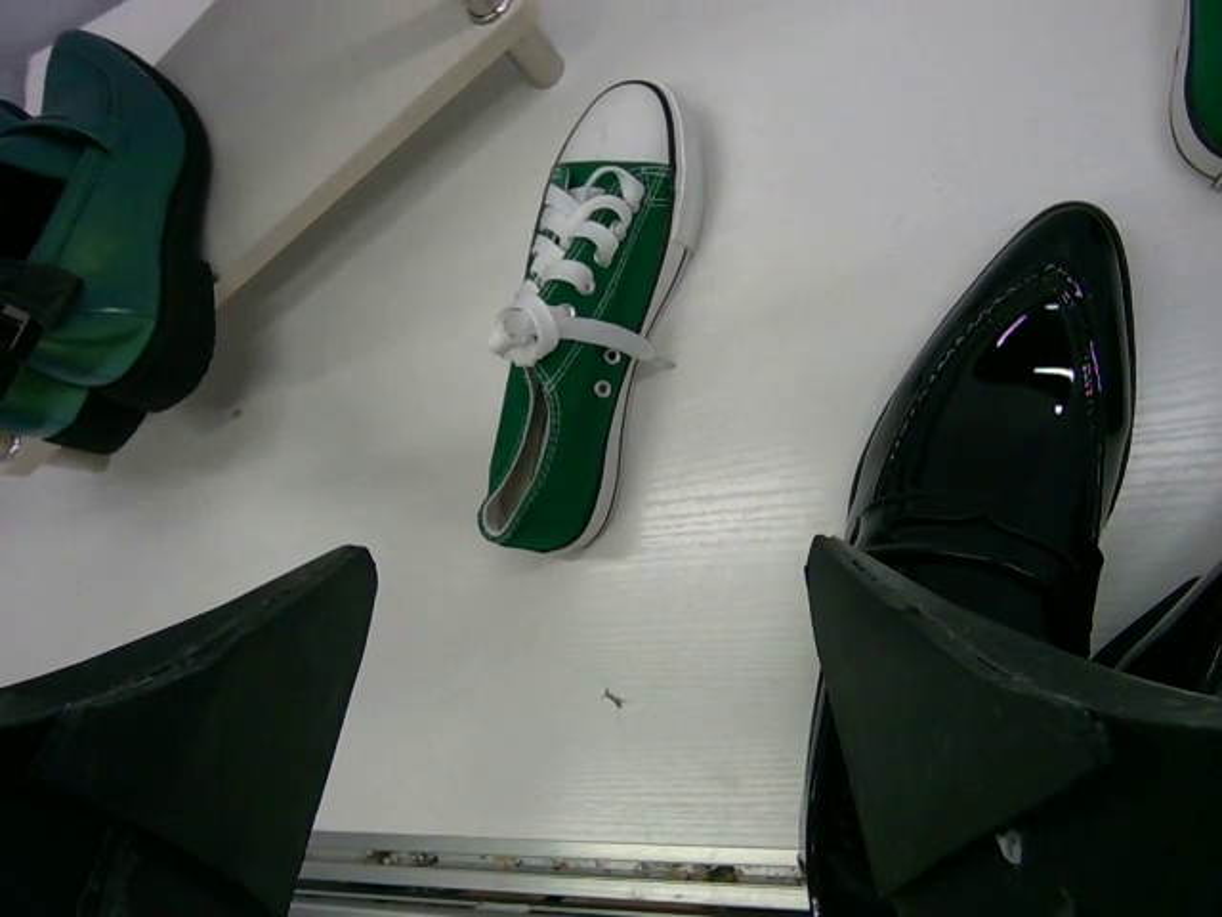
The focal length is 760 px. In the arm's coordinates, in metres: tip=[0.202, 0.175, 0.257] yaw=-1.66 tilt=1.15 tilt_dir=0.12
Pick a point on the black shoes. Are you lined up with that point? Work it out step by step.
Black shoes: at (1012, 421)
Where the gripper would land if lowered vertically: (819, 604)
Gap right in the picture ≈ 0.088 m
Gap up in the picture ≈ 0.063 m
Picture right, in the arm's axes = (cos(yaw), sin(yaw)) = (cos(-1.66), sin(-1.66)) = (-0.089, -0.996)
Picture up, in the arm's axes = (-sin(yaw), cos(yaw)) = (0.996, -0.089)
Move = gap right × picture right + gap up × picture up = 0.088 × (-0.089, -0.996) + 0.063 × (0.996, -0.089) = (0.055, -0.093) m
Target = tip + move = (0.202, 0.175) + (0.055, -0.093) = (0.257, 0.082) m
Distance to move = √(0.055² + (-0.093)²) = 0.108 m
Lined up (within 0.02 m)? 0.108 ≥ 0.02, so no
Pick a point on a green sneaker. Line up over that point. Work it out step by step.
Green sneaker: at (583, 365)
Where the gripper would land if lowered vertically: (819, 604)
Gap right in the picture ≈ -0.090 m
Gap up in the picture ≈ 0.113 m
Picture right, in the arm's axes = (cos(yaw), sin(yaw)) = (cos(-1.66), sin(-1.66)) = (-0.089, -0.996)
Picture up, in the arm's axes = (-sin(yaw), cos(yaw)) = (0.996, -0.089)
Move = gap right × picture right + gap up × picture up = -0.090 × (-0.089, -0.996) + 0.113 × (0.996, -0.089) = (0.121, 0.080) m
Target = tip + move = (0.202, 0.175) + (0.121, 0.080) = (0.323, 0.255) m
Distance to move = √(0.121² + 0.080²) = 0.145 m
Lined up before moving (within 0.02 m)? 0.145 ≥ 0.02, so no
